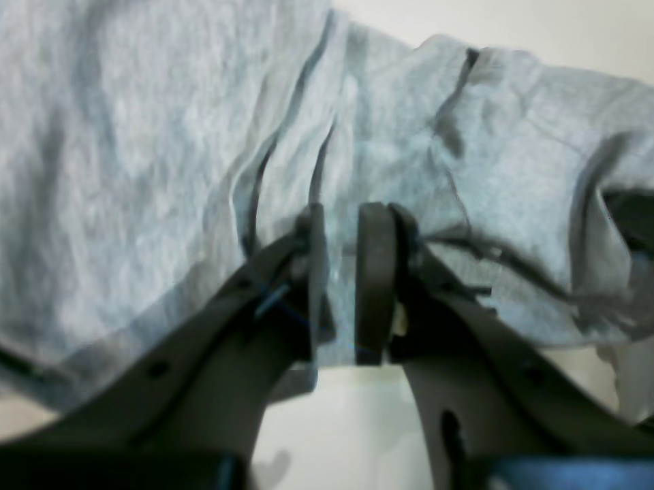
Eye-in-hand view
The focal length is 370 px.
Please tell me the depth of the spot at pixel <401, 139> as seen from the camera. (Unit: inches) 7
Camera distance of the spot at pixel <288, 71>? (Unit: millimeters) 156
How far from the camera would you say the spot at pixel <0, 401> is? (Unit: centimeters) 14
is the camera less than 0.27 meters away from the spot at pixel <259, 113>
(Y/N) Y.
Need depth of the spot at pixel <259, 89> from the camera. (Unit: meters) 0.15
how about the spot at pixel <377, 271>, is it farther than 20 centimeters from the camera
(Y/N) N.
